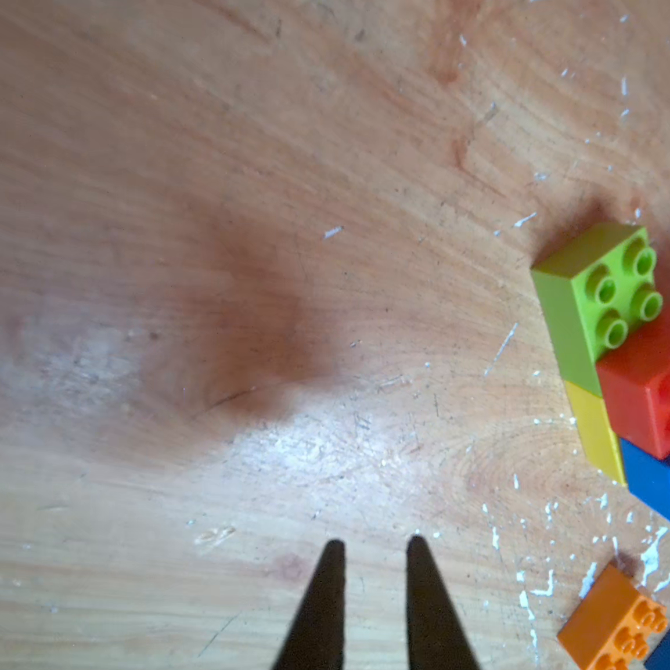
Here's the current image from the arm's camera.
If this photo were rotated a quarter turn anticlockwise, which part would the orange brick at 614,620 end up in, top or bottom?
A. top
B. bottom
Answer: A. top
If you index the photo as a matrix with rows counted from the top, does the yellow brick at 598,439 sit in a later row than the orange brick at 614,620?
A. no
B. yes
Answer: A. no
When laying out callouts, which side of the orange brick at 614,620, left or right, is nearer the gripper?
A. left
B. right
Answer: A. left
